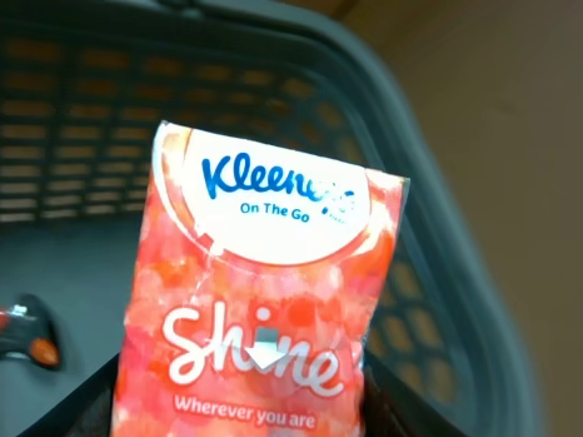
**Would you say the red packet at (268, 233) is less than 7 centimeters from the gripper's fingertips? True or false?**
true

